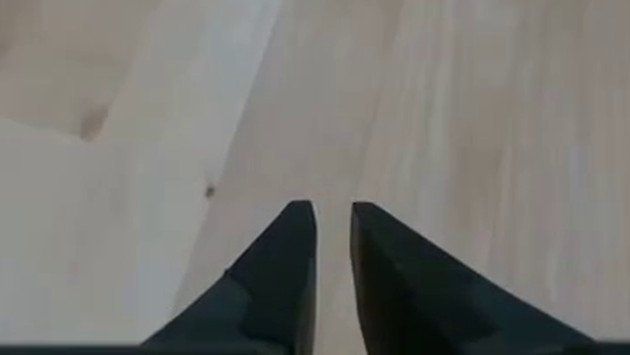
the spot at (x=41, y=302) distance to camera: 17.6 cm
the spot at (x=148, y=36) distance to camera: 21.6 cm
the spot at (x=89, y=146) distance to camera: 19.7 cm
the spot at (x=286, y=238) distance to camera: 8.9 cm
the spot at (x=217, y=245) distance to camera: 18.8 cm
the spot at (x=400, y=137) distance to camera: 20.8 cm
